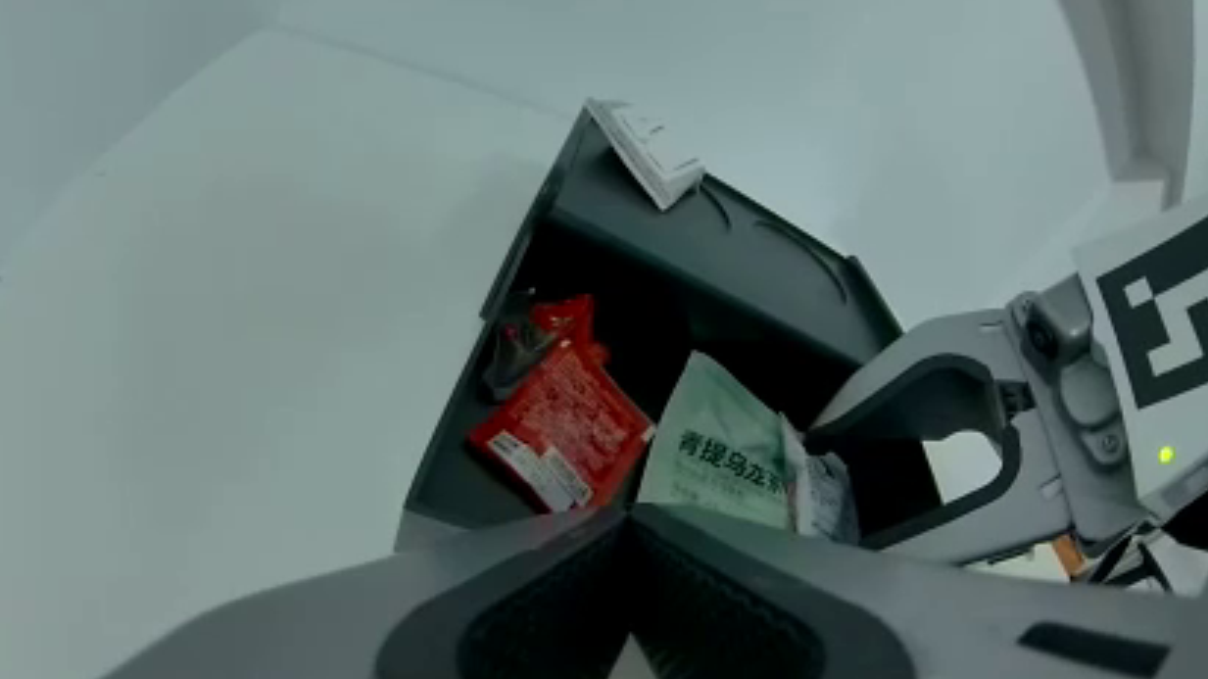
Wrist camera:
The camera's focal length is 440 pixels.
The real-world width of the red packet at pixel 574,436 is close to 61 millimeters.
